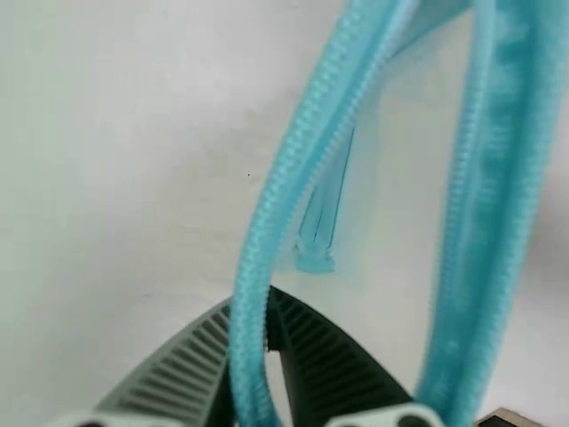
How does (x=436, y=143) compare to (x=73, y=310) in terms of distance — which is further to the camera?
(x=73, y=310)

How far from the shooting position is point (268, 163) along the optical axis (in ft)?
0.895

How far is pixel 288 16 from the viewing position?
0.256 metres

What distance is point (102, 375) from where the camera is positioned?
0.325 metres

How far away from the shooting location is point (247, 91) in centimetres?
26.8

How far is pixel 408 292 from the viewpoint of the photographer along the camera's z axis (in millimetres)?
264

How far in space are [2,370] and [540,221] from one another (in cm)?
43.1

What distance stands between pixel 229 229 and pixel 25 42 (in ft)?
0.682

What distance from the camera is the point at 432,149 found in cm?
24.9

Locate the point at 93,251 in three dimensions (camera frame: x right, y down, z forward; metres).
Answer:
(-0.147, 0.027, 0.311)

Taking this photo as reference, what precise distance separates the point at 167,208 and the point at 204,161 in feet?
0.149

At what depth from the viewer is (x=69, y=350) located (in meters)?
0.328

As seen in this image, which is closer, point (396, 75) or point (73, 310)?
point (396, 75)

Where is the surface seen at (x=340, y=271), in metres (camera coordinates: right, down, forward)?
(0.038, 0.038, 0.271)

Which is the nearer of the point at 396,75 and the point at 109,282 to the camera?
the point at 396,75

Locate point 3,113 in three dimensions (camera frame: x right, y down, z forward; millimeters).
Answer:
(-217, -79, 311)

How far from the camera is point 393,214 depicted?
26.0 centimetres

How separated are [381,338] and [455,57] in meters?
0.180

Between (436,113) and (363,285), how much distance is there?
118mm

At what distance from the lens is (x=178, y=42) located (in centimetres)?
27.4
